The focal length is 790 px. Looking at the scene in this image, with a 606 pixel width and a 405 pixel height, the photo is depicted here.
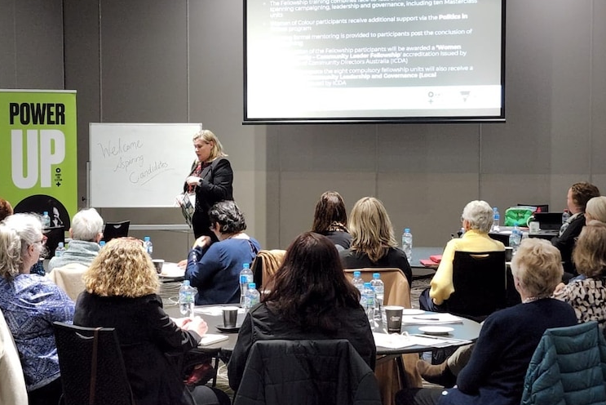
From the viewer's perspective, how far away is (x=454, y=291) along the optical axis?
484 cm

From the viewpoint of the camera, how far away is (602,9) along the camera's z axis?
27.7 feet

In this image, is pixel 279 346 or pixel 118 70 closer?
pixel 279 346

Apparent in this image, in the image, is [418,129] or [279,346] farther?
[418,129]

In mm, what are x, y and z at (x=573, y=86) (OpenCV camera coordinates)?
(2930, -1249, 8547)

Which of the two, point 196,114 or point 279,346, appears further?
point 196,114

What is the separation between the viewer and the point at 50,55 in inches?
367

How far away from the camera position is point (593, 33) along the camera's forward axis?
8.48 m

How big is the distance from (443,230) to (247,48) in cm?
297

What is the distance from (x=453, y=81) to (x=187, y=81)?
10.3 ft

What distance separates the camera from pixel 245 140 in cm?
920

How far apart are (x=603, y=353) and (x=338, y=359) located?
0.99 meters

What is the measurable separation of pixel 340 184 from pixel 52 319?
598 cm

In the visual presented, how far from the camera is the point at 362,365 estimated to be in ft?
7.92

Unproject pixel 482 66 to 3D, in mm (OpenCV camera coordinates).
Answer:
(1845, -1397, 8111)

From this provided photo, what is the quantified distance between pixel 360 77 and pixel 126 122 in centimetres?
294

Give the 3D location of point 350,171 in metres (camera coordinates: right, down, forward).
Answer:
(0.54, -0.36, 9.03)

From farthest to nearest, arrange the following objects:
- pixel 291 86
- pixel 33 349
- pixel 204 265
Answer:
pixel 291 86
pixel 204 265
pixel 33 349

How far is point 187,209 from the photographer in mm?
6450

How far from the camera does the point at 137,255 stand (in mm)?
2921

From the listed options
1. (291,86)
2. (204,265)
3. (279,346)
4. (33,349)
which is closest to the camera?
(279,346)

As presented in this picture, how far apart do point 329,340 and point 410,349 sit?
0.67 meters

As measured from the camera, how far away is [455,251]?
4.83 meters
